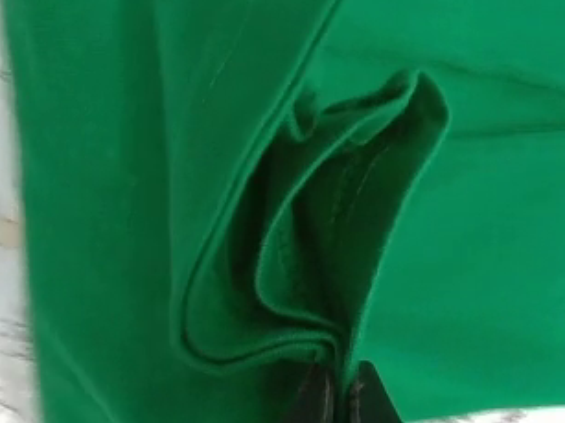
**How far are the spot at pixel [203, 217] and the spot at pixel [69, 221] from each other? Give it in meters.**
0.075

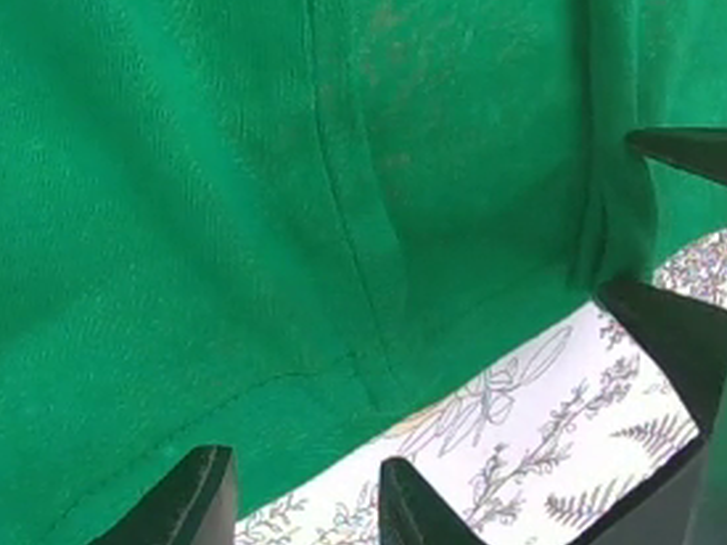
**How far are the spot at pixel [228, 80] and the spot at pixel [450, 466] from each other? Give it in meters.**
0.136

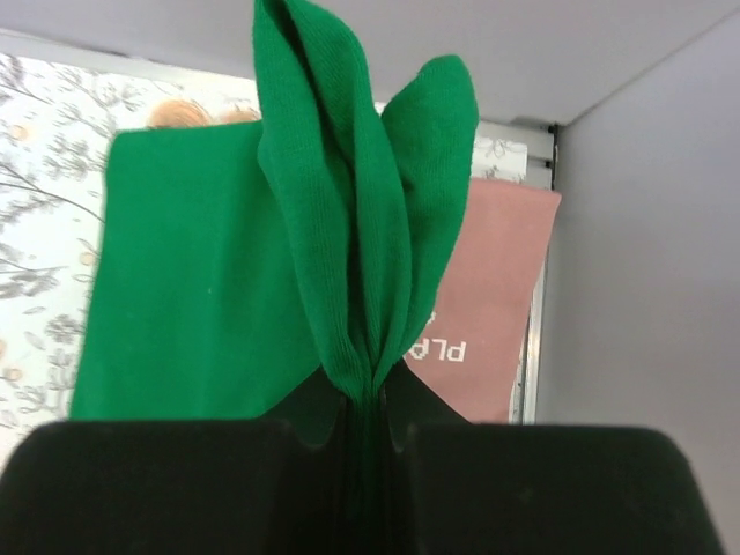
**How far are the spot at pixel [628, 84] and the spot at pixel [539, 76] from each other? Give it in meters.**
0.060

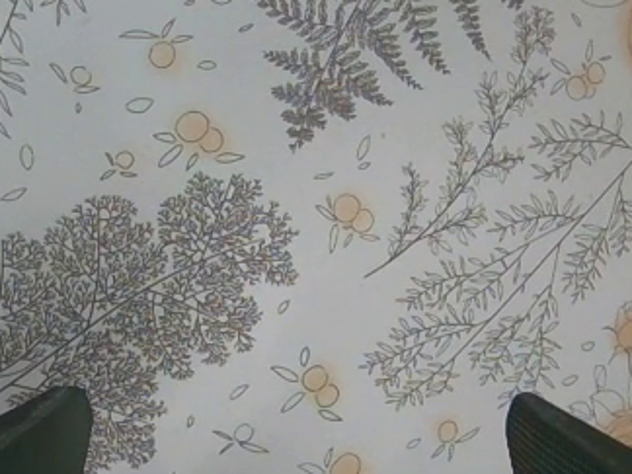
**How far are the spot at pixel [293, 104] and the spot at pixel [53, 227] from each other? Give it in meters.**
0.089

